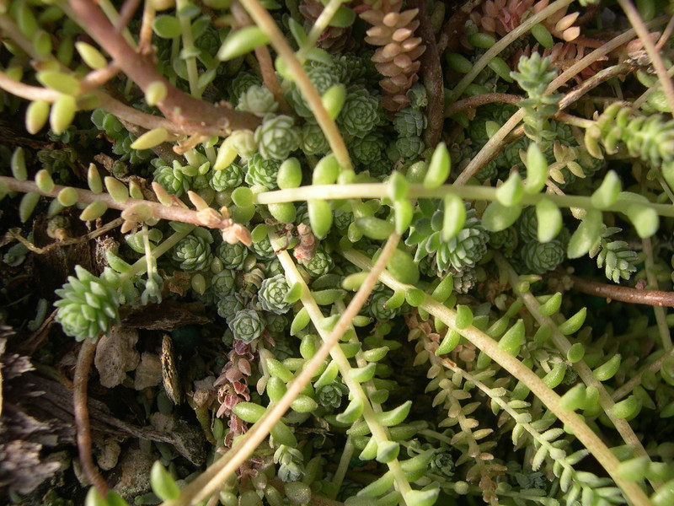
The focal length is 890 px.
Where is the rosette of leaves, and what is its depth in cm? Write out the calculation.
Location: (537, 97)
Opposite edges: (532, 54), (542, 147)
Apparent size = sqrt((542 - 532)^2 + (147 - 54)^2) = 94 px
Real size ≈ 2.0 cm
Distance = focal length * real size / apparent size = 890 * 2.0 / 94 = 18.9 cm
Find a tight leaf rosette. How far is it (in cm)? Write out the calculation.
Location: (87, 305)
Opposite edges: (85, 338), (87, 271)
Apparent size = sqrt((87 - 85)^2 + (338 - 271)^2) = 67 px
Real size ≈ 1.4 cm
Distance = focal length * real size / apparent size = 890 * 1.4 / 67 = 18.6 cm
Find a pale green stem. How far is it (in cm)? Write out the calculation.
Location: (578, 365)
Opposite edges: (495, 255), (660, 483)
Apparent size = sqrt((660 - 495)^2 + (483 - 255)^2) = 281 px
Real size ≈ 6.8 cm
Distance = focal length * real size / apparent size = 890 * 6.8 / 281 = 21.5 cm
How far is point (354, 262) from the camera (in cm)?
22.0
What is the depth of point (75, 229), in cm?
21.9
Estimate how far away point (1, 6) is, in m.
0.177
